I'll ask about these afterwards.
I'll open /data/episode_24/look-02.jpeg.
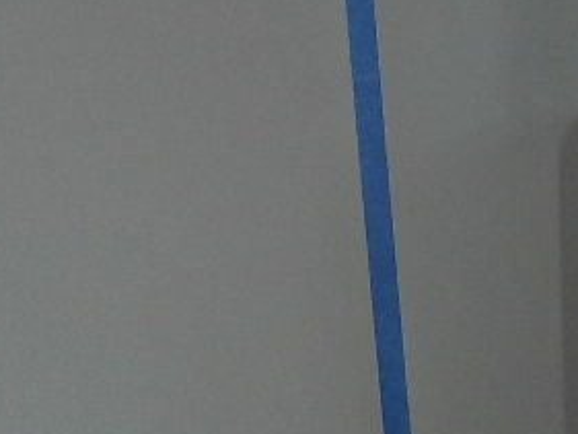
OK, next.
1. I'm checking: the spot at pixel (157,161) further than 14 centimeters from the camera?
yes
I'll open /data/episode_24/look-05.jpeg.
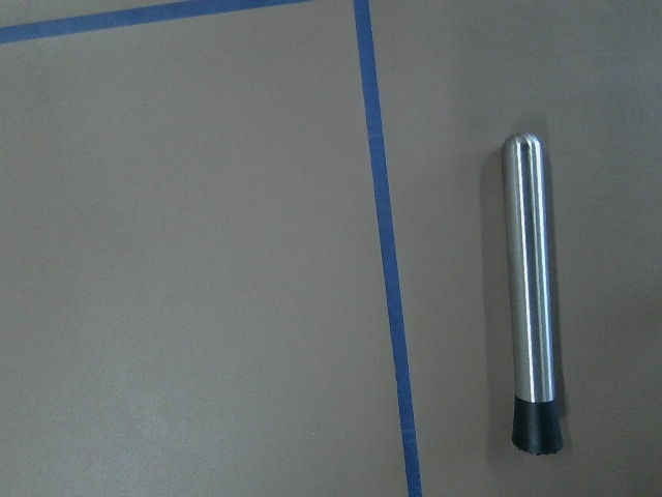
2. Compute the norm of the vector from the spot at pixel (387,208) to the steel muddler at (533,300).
11.1 centimeters
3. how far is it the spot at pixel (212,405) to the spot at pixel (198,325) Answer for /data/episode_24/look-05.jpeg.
5.8 centimeters
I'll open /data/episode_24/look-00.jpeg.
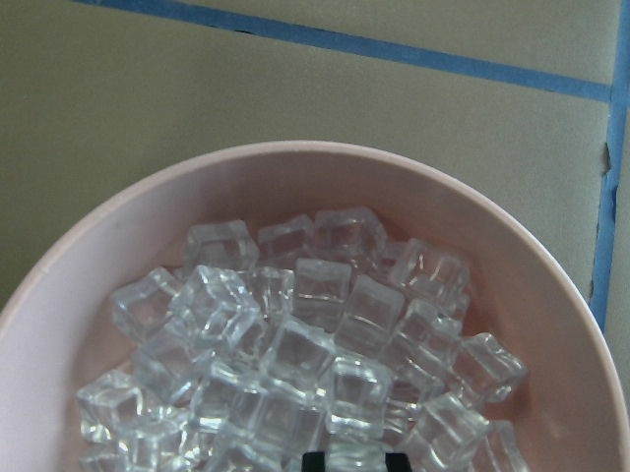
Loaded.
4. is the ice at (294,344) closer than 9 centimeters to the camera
no
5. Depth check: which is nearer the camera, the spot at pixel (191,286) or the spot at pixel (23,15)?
the spot at pixel (191,286)
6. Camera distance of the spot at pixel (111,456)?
17.0 centimeters
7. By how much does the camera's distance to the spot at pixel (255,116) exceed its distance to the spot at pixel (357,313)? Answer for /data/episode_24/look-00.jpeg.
6.0 centimeters
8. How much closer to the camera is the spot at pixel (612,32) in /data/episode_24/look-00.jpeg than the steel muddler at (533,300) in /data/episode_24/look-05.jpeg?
5.2 centimeters
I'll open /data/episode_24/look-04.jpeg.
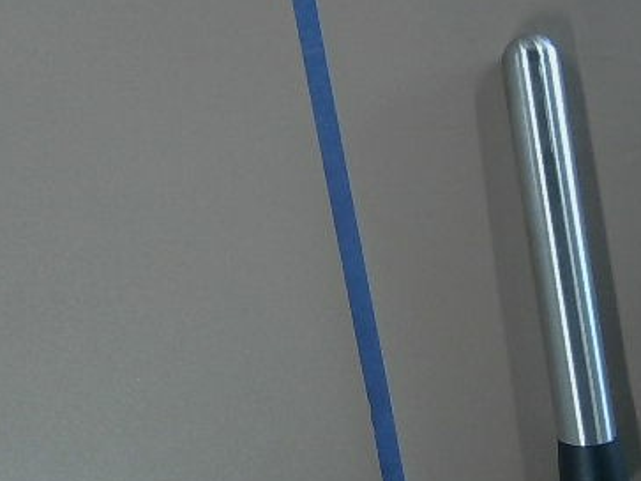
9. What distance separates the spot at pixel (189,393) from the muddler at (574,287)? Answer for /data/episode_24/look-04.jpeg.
17.4 centimeters
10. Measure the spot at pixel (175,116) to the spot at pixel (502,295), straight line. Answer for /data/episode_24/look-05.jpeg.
24.9 centimeters
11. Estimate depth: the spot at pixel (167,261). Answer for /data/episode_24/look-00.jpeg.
18.5 centimeters
